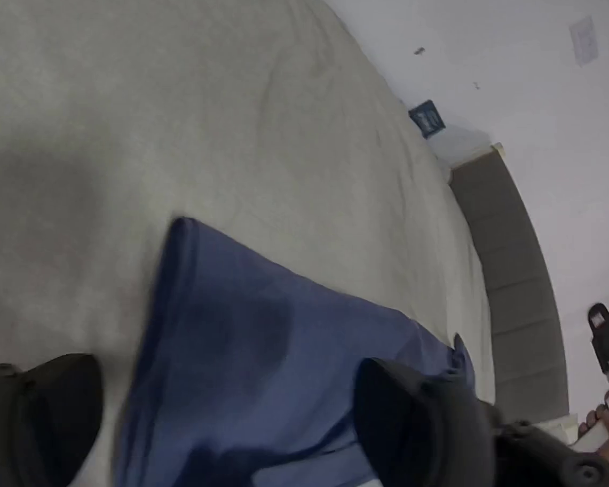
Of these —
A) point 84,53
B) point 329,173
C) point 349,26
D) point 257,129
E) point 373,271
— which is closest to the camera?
point 84,53

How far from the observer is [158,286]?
115 millimetres

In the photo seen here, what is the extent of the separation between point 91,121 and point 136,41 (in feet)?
0.24

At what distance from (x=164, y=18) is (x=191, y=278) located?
181 mm

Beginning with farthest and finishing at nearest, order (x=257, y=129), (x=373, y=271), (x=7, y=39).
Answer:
(x=373, y=271) > (x=257, y=129) > (x=7, y=39)

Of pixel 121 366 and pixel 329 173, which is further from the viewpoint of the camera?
pixel 329 173

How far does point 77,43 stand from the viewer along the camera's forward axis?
100 millimetres

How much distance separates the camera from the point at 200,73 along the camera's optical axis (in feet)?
0.56

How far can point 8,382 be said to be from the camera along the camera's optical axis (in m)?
0.04

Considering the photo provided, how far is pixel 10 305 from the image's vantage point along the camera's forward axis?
0.07 metres

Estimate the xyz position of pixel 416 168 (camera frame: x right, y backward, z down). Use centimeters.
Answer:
(26.6, -67.6, -16.8)

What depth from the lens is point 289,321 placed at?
0.553 ft

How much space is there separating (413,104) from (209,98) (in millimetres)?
1229

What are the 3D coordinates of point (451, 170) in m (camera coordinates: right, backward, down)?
(0.710, -1.329, -0.321)

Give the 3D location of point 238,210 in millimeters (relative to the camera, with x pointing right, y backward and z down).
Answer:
(-37, -168, -19)

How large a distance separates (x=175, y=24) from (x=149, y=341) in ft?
0.68

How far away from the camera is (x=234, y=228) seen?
0.16m

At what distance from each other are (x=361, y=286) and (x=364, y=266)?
0.076ft

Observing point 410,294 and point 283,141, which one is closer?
point 283,141

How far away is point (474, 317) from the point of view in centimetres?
83.0

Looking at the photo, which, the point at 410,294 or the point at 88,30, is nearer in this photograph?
the point at 88,30

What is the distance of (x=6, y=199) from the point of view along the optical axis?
6.9 centimetres

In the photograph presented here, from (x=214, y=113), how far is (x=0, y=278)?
15.0cm
